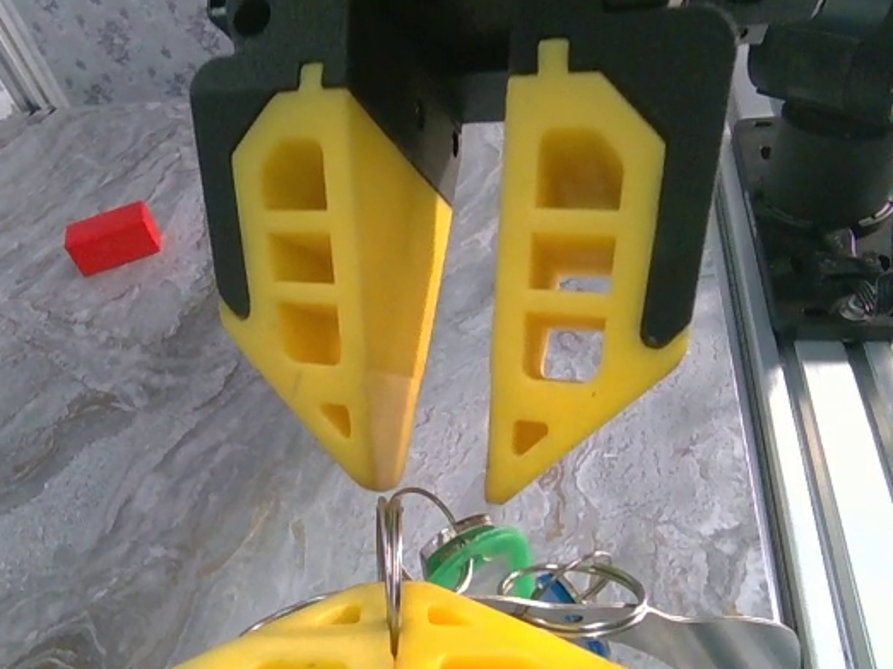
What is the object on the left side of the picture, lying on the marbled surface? It is a red rectangular block.
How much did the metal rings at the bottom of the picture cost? Can't tell from the photo.
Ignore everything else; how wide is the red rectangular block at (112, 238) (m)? I'd put it at 0.039 m.
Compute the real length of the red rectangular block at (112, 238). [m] close to 0.065 m
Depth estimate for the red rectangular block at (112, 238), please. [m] It's about 0.481 m away.
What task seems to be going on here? Robot grippers handling a bunch of keys.
